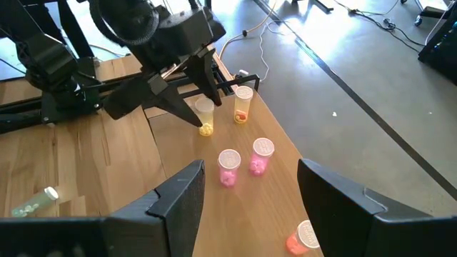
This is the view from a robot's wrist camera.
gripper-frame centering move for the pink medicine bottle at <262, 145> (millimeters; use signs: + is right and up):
25, -65
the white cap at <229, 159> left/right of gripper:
left
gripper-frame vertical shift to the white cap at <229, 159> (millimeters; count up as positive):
-74
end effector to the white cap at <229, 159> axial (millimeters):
147
